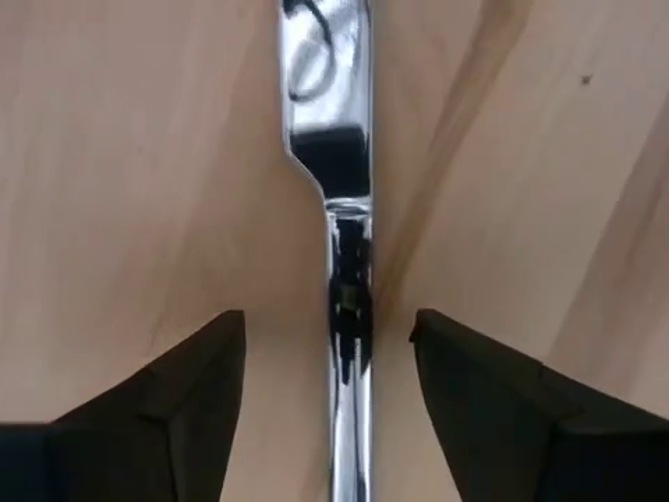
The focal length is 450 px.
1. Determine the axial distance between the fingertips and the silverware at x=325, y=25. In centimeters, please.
about 1.2 cm
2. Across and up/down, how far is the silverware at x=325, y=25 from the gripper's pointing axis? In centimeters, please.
0.3 cm to the left; 6.9 cm up
